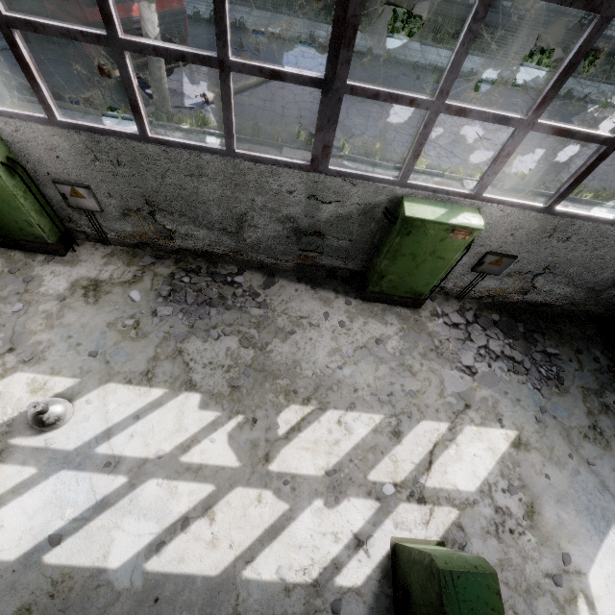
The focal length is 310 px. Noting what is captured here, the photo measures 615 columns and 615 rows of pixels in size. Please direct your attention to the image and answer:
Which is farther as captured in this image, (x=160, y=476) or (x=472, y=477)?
(x=472, y=477)

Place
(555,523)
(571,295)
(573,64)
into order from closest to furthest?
1. (573,64)
2. (555,523)
3. (571,295)

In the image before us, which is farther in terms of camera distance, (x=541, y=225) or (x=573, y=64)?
(x=541, y=225)

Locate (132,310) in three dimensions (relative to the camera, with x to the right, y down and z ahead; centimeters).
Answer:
(-346, 7, 607)

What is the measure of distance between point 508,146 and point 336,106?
2.53 meters

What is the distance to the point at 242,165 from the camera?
494cm

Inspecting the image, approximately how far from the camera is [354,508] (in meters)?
4.84

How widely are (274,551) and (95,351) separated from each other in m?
4.45

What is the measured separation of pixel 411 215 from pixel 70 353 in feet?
20.8

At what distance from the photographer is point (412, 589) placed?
3.97 metres

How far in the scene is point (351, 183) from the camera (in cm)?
505

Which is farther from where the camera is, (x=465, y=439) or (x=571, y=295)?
(x=571, y=295)

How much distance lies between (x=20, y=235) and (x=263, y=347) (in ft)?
17.4

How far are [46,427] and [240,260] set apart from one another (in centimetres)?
441

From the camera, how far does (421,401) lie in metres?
5.93

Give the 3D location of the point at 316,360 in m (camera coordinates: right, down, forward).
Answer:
(0.18, 1.05, 6.06)

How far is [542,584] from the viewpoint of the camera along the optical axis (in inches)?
183

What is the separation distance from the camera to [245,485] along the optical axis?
4797 millimetres

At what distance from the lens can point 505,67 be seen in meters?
16.7

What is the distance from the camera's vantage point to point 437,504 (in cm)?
503

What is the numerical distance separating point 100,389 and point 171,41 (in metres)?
10.2

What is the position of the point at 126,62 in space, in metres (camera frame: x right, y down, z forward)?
(-2.30, -3.11, 3.91)

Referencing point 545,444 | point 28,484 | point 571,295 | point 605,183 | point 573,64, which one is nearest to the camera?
point 573,64
